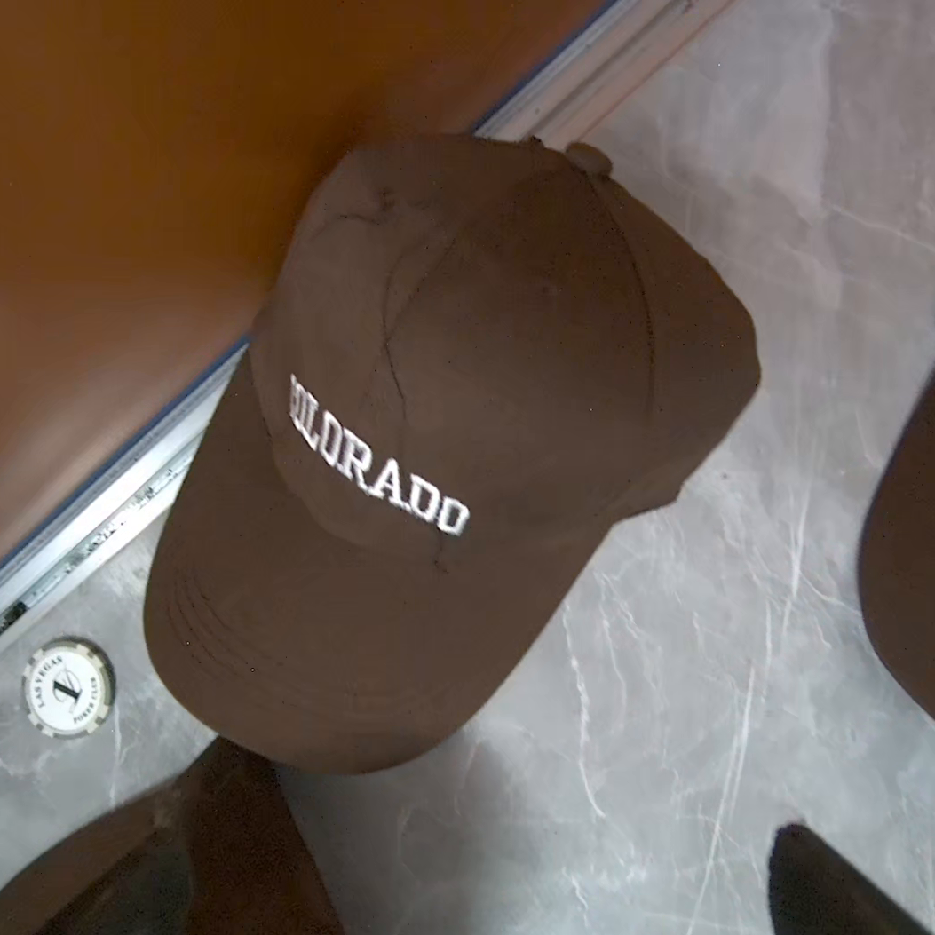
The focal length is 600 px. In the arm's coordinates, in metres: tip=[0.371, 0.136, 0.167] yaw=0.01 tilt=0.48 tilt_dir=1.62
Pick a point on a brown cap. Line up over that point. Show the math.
Brown cap: at (496, 375)
Going straight down, the gripper lands at: (490, 663)
Offset right in the picture ≈ 0.003 m
Offset up in the picture ≈ 0.089 m
Picture right, in the arm's axes = (cos(yaw), sin(yaw)) = (cos(0.01), sin(0.01)) = (1.000, 0.010)
Picture up, in the arm's axes = (-sin(yaw), cos(yaw)) = (-0.010, 1.000)
Move = offset right · picture right + offset up · picture up = 0.003 · (1.000, 0.010) + 0.089 · (-0.010, 1.000) = (0.002, 0.089) m
Target = tip + move = (0.371, 0.136) + (0.002, 0.089) = (0.373, 0.225) m
Length of the move = √(0.002² + 0.089²) = 0.089 m
Lined up already (within 0.02 m)? 0.089 ≥ 0.02, so no
